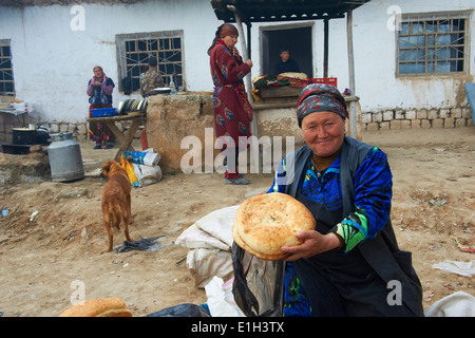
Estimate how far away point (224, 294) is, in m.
2.045
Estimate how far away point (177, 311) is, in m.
1.548
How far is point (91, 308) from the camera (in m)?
1.538
